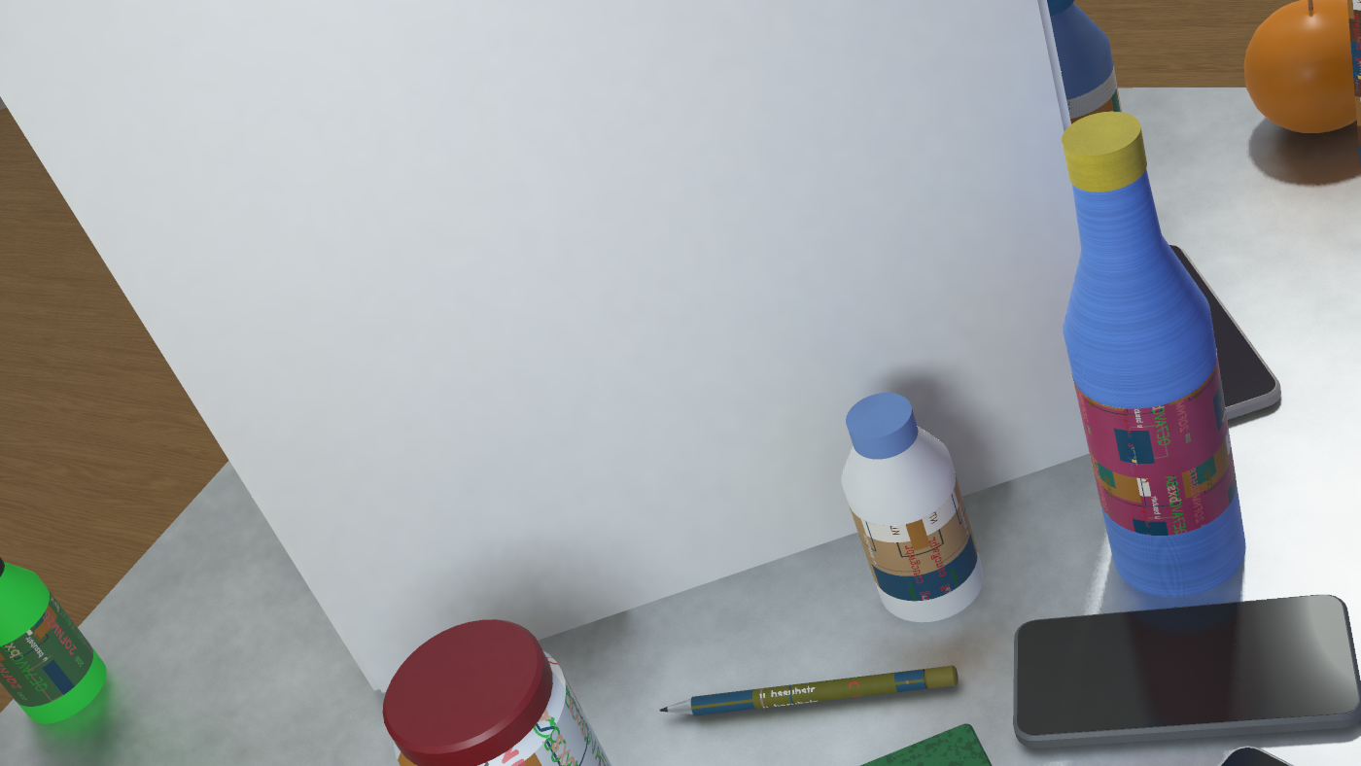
Query: How far away does the phone at 1186,673 sit from the point where this was shot, in inches? Reply in plain English.
Result: I'd say 28.8in.
Query: Where along the depth axis is the spot at 1267,613, counting from the camera, in inches? Reply in plain English.
Result: Estimated at 29.3in.
Query: Compared with the bottle at 1146,376, is the spot at 59,608 closer to the camera? Reply YES or NO.
Result: NO
Query: the depth at the pen at 818,691, in inches? Reply in plain English.
Result: The pen at 818,691 sits about 31.0in away.
Query: From where this photo was taken, how far away is the spot at 525,612, in inches? Reply in plain English.
Result: That's 34.3in.
